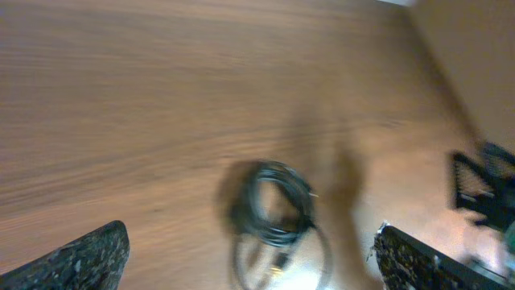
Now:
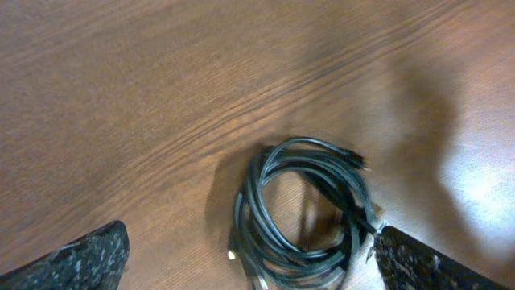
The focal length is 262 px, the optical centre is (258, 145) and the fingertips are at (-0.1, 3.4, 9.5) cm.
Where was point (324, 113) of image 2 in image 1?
[295, 157]
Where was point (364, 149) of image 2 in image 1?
[313, 184]
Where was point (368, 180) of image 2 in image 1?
[313, 202]
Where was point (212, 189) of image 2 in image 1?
[223, 178]
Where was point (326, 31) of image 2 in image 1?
[303, 114]
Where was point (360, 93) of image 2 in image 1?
[316, 153]
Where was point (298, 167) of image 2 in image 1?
[278, 181]
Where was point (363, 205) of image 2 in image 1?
[309, 213]
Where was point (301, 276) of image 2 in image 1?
[272, 238]
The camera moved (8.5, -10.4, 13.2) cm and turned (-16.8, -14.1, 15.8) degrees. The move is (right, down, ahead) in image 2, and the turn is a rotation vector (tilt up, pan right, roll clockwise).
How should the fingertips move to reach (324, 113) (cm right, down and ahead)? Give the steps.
Same point in image 1: (295, 157)
Lens distortion: small
Corrected for the turn = (295, 157) rotated by (16.8, 14.1, -15.8) degrees = (358, 56)
Shift in y = 56 − 113 = -57 px
Pixels from centre = 56 − 145 = -89 px
Depth = (focal length × move down − pixels from centre × move ahead) / shift = (262 × (-10.4) − (-89) × 13.2) / (-57) = (-2724.8 − (-1174.8)) / (-57) = -1550 / (-57) = 27.2 cm
Right of the camera = (x − centre x) × depth / focal length = (324 − 258) × 27.2 / 262 = 6.9 cm
Down from the camera = (y − centre y) × depth / focal length = (113 − 145) × 27.2 / 262 = -3.3 cm
From the fingertips = (right, down, depth) − fingertips = (6.9, -3.3, 27.2) − (-0.1, 3.4, 9.5) = (7.0, -6.7, 17.7) cm
Would the fingertips close on that exact spot? no
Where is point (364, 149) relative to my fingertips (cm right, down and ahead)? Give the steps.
Same point in image 1: (313, 184)
Lens distortion: small
Corrected for the turn = (313, 184) rotated by (16.8, 14.1, -15.8) degrees = (385, 79)
Shift in y = 79 − 149 = -70 px
Pixels from centre = 79 − 145 = -66 px
Depth = (focal length × move down − pixels from centre × move ahead) / shift = (262 × (-10.4) − (-66) × 13.2) / (-70) = (-2724.8 − (-871.2)) / (-70) = -1853.6 / (-70) = 26.5 cm
Right of the camera = (x − centre x) × depth / focal length = (364 − 258) × 26.5 / 262 = 10.7 cm
Down from the camera = (y − centre y) × depth / focal length = (149 − 145) × 26.5 / 262 = 0.4 cm
From the fingertips = (right, down, depth) − fingertips = (10.7, 0.4, 26.5) − (-0.1, 3.4, 9.5) = (10.8, -3.0, 17.0) cm
Would the fingertips close on that exact spot? no
